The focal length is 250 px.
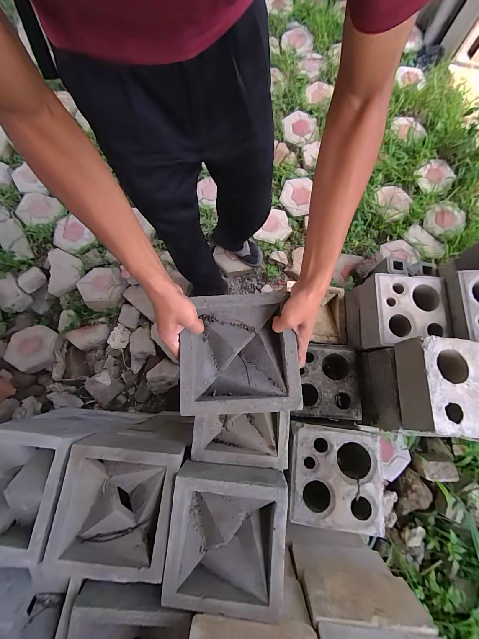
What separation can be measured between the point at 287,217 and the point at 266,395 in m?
1.08

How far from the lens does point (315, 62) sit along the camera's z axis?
4.928 feet

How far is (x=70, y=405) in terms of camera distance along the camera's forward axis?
1066mm

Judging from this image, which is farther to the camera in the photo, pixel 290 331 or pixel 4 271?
pixel 4 271

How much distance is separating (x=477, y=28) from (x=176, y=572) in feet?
8.68

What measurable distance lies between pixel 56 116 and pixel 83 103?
0.18 metres

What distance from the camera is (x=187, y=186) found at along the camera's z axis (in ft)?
1.86

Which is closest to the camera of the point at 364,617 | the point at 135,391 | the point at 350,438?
the point at 364,617

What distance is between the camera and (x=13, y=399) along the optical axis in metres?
1.03

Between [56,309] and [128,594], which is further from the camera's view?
[56,309]

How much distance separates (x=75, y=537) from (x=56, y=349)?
858 mm

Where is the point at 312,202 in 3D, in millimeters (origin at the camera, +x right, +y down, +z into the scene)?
(112, -178, 387)

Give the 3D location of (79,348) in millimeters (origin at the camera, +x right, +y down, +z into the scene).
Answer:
(-709, 127, 1123)

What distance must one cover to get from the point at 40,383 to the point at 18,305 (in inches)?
14.34

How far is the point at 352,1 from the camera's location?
0.733 ft

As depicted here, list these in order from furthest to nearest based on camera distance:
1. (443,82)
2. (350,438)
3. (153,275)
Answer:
1. (443,82)
2. (350,438)
3. (153,275)

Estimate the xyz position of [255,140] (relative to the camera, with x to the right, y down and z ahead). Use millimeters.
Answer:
(33, -368, 523)

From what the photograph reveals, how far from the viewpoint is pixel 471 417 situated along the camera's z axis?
1.670ft

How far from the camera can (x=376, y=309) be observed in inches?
26.63

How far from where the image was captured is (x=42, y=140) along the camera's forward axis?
0.971 ft

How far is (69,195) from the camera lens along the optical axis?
1.063 feet

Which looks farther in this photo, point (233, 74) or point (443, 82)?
point (443, 82)

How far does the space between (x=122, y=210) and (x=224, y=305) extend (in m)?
0.21
